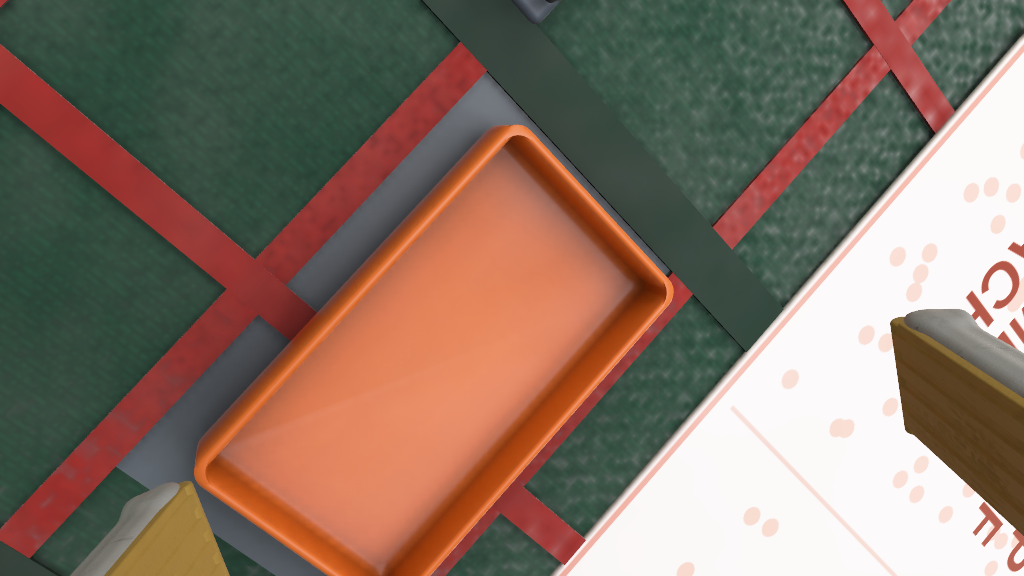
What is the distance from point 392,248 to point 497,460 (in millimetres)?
83

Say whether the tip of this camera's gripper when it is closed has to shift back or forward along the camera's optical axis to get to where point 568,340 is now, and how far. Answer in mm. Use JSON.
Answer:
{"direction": "forward", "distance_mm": 112}

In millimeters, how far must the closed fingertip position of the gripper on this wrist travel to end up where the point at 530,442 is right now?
99

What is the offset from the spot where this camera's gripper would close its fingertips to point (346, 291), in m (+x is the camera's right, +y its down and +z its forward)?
(-0.055, -0.033, 0.075)

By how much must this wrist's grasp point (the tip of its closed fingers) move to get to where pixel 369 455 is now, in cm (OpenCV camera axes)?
(-5.2, 2.0, 9.7)

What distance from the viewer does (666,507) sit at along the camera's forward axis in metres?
0.31

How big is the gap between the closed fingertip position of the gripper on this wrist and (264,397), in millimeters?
100

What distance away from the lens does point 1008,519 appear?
0.13 metres

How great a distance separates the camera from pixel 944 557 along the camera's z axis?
36.2 cm

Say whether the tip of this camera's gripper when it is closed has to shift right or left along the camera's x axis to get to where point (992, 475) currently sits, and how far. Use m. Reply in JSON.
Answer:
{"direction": "right", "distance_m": 0.071}

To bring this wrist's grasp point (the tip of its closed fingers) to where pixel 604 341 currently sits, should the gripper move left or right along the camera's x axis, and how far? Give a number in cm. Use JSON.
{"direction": "right", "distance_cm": 2.5}

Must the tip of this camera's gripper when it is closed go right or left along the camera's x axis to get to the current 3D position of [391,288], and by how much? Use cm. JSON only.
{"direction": "left", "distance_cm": 4.4}

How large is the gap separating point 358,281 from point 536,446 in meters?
0.08

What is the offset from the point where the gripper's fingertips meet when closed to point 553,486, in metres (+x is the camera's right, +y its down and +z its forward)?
(0.009, 0.038, 0.129)

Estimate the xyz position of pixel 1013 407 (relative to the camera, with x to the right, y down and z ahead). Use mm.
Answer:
(74, 18, 121)

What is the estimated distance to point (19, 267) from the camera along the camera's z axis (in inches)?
9.14

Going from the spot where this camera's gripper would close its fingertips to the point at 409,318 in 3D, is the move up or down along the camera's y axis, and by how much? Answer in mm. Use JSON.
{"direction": "up", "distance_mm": 24}

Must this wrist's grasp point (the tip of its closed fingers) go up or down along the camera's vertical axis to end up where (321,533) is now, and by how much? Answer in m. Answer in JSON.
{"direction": "down", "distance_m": 0.045}

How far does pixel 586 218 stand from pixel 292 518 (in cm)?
13.4

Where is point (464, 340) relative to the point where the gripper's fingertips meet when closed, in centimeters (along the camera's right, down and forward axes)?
(-2.2, -1.7, 10.0)
